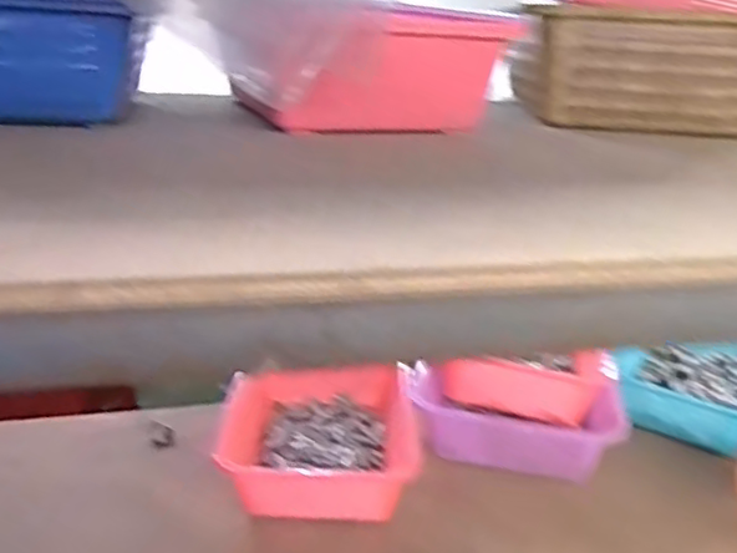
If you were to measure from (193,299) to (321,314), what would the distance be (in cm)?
4.3

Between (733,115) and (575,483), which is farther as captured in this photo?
(575,483)

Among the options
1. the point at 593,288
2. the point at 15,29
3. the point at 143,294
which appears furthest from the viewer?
the point at 15,29

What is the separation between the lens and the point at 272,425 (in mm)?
816

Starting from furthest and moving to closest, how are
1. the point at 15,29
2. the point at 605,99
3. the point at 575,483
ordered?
the point at 575,483 > the point at 605,99 > the point at 15,29

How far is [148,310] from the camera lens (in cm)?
23.3

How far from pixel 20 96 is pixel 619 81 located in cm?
47.0

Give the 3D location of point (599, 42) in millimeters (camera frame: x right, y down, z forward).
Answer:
(190, -192, 609)

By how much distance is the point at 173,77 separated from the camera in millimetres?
945

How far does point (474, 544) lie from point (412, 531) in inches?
2.26

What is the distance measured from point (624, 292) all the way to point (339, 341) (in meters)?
0.108

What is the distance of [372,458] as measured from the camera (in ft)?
2.540

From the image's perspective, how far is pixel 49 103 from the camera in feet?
1.748

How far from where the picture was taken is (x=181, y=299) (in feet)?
0.777

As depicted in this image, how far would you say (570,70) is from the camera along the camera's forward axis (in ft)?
2.031

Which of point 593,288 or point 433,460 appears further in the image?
point 433,460

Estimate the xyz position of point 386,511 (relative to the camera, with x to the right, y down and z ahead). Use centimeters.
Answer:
(1.7, 21.7, 68.4)

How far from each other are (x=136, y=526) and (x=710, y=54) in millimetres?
727

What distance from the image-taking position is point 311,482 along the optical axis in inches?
26.37

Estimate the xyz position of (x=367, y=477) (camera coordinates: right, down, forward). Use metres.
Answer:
(-0.001, 0.185, 0.678)

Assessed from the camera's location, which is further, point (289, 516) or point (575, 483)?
point (575, 483)

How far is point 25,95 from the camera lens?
523mm

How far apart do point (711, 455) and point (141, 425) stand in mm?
653
